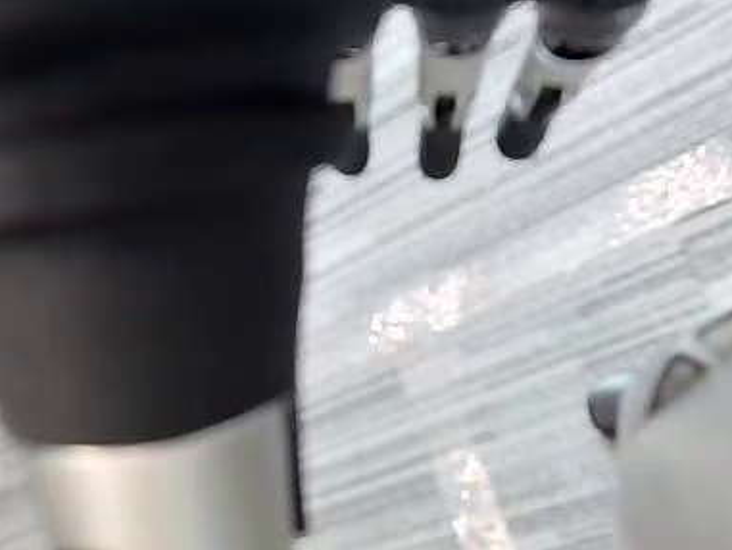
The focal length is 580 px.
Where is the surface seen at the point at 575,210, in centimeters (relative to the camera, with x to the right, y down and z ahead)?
(22.7, -7.0, 64.4)

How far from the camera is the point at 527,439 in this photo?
2.090ft

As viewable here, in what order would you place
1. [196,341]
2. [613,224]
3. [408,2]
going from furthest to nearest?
[613,224]
[408,2]
[196,341]

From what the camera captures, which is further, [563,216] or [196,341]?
[563,216]

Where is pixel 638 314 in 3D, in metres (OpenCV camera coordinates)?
(0.280, 0.041, 0.606)

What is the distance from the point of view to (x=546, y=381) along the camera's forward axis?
2.086 feet

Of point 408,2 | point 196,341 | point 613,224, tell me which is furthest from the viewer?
point 613,224

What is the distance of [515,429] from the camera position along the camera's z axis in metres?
0.643

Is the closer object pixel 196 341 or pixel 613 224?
pixel 196 341

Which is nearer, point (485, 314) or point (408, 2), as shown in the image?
point (408, 2)

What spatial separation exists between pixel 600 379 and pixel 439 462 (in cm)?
20.3

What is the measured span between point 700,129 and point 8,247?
0.681m

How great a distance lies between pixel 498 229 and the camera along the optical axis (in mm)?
678

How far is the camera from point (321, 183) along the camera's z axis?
30.89 inches

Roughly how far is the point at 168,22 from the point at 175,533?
1.74 inches

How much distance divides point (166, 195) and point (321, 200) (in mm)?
742

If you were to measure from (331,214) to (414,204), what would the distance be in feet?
0.381

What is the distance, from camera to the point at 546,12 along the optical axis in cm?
9.8

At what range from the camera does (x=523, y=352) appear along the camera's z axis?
65.0 cm

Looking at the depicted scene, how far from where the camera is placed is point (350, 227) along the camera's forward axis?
76.0 centimetres

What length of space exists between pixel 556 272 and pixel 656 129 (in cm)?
17.6

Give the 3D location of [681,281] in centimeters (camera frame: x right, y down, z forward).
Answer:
(31.5, 0.7, 59.3)

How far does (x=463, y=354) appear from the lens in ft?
2.224
